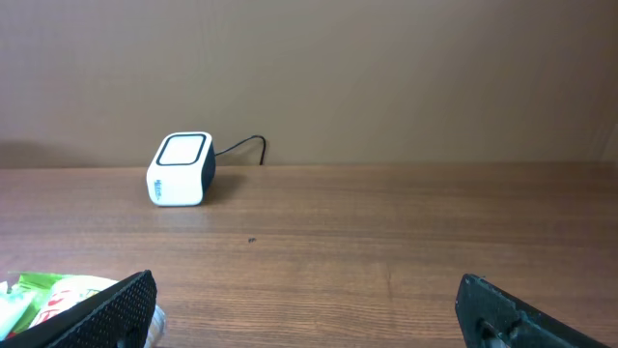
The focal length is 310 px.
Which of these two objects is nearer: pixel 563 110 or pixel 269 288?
pixel 269 288

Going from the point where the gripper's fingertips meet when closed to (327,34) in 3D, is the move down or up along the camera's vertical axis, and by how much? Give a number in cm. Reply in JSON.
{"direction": "up", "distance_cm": 27.0}

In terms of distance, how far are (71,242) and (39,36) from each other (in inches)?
16.04

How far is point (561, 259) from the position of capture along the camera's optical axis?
0.361 metres

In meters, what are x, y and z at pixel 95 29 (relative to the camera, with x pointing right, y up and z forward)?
(-0.379, 0.257, 0.556)

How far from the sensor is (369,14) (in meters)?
0.513

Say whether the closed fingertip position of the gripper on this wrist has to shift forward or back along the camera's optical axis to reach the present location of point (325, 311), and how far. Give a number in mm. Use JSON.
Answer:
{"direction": "forward", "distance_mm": 215}

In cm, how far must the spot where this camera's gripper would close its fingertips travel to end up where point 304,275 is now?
27.4

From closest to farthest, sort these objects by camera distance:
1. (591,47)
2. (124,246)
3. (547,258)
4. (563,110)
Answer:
(547,258) < (124,246) < (591,47) < (563,110)

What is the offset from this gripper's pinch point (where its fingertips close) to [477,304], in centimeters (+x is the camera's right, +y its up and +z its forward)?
(4.6, 0.0, -1.1)

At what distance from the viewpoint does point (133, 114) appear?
62.3 centimetres

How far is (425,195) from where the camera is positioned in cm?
50.5

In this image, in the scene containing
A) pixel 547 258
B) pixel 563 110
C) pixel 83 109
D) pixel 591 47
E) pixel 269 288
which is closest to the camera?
pixel 269 288

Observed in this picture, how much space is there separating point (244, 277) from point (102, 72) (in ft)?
1.644

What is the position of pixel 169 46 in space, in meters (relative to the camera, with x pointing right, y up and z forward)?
(-0.246, 0.226, 0.560)

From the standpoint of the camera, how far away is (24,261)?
0.400m

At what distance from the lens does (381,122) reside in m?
0.591

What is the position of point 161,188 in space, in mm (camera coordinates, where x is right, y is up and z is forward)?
(-228, -24, 492)

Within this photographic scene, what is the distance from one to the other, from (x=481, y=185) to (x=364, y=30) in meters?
0.328

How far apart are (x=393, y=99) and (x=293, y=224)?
30.1cm

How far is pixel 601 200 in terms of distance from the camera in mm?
472

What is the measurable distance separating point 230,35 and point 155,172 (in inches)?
10.46

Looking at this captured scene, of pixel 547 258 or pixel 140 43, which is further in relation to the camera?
pixel 140 43

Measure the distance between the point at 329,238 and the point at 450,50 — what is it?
1.246 feet

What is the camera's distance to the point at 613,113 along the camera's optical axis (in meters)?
0.551

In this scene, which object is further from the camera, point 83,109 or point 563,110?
point 83,109

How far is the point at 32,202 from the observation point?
0.543 m
